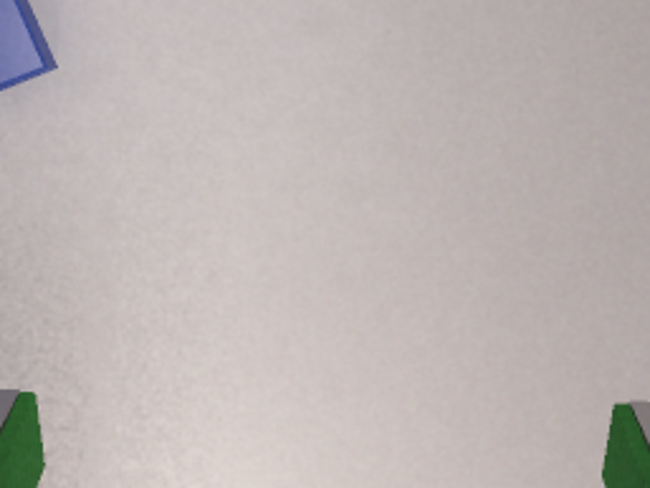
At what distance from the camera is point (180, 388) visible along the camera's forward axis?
0.28 metres

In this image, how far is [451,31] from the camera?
277mm

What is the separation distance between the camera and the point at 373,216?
11.10 inches

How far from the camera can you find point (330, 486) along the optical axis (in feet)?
0.96

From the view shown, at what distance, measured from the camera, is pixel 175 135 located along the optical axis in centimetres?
27.0

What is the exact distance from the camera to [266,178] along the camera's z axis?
0.904ft
